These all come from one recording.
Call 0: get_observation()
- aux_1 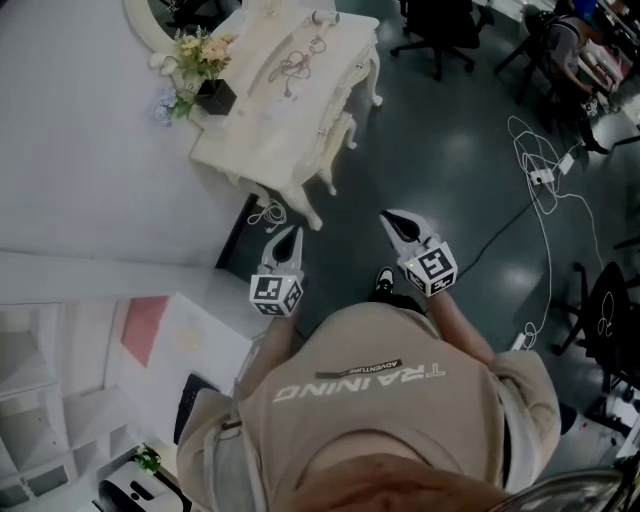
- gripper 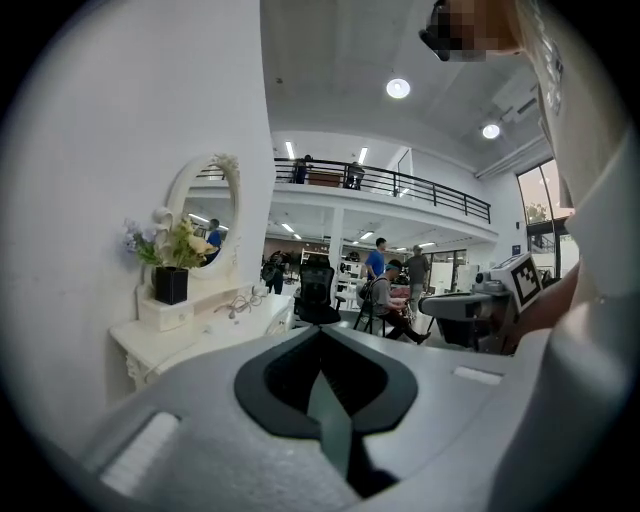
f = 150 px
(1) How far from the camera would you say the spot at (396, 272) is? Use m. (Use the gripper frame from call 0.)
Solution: Approximately 1.96 m.
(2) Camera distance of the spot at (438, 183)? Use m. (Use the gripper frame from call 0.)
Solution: Approximately 3.75 m.
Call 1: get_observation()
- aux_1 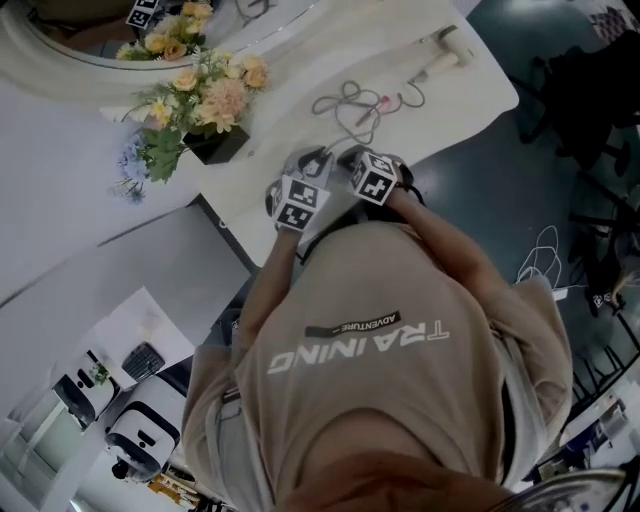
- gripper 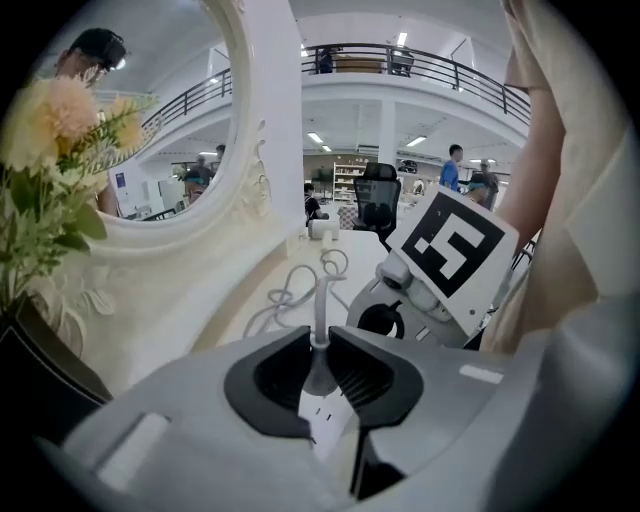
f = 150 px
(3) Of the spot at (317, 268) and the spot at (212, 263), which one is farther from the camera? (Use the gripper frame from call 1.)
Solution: The spot at (317, 268).
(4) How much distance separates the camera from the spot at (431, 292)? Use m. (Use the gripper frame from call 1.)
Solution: Approximately 0.10 m.
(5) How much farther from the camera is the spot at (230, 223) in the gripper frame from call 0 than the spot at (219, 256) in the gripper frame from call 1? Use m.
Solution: 0.65 m.
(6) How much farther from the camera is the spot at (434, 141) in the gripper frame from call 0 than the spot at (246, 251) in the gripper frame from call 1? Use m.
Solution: 2.93 m.
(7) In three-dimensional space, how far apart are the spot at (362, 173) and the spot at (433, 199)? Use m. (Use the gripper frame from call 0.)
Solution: Approximately 2.13 m.
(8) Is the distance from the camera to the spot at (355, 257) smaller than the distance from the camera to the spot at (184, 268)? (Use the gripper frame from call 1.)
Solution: No.
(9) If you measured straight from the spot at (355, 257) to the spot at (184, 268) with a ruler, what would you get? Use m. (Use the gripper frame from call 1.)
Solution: Approximately 0.42 m.
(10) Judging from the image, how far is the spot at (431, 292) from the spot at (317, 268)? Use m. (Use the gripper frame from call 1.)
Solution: Approximately 0.31 m.
